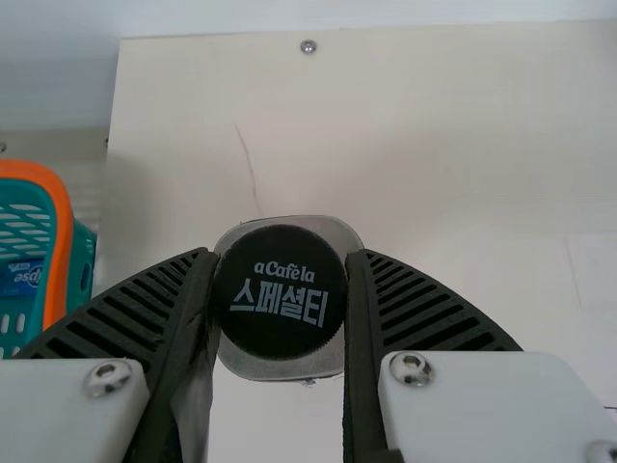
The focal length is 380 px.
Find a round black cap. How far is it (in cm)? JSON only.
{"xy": [280, 279], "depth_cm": 10.4}
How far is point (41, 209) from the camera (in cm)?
30.0
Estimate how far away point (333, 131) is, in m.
0.306
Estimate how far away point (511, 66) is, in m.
0.321
